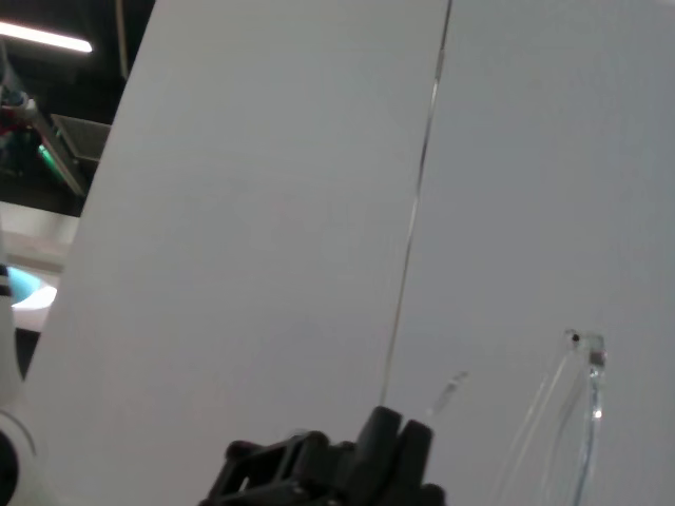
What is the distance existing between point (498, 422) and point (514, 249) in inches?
7.80

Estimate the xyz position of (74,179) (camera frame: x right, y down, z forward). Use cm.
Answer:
(-114.1, -31.7, 271.9)

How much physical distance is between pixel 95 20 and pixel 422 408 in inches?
80.58

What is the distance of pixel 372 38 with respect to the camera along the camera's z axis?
0.811 metres

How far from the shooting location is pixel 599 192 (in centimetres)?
76.7

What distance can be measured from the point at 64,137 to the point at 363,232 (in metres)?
2.230

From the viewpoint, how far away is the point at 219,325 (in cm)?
74.2

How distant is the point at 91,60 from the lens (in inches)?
95.46

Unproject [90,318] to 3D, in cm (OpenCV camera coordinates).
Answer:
(-29.2, 7.4, 73.9)

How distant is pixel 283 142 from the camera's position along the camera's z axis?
2.543 ft

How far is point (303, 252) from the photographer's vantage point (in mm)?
759

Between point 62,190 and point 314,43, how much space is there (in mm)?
2277

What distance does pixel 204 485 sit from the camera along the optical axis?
2.283 feet

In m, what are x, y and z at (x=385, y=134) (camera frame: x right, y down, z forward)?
(0.050, -0.147, 0.779)

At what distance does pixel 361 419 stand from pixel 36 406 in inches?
14.07

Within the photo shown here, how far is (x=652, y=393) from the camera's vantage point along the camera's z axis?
0.707m

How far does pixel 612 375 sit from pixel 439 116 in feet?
1.184

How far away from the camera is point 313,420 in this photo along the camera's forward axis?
0.717m
